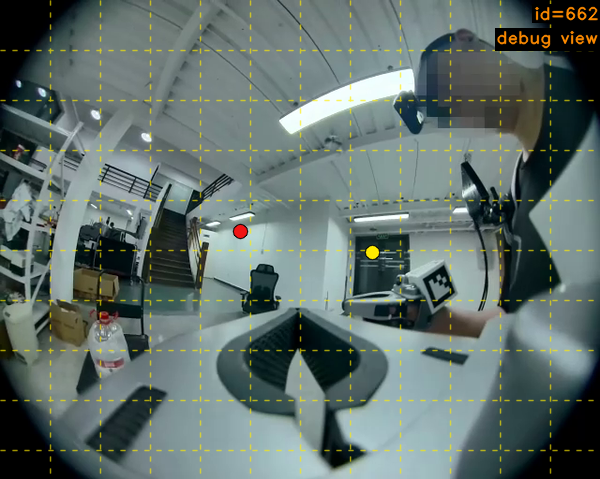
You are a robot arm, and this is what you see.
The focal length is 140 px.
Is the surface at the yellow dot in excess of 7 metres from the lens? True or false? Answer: False
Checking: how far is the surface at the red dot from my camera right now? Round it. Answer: 4.8 metres
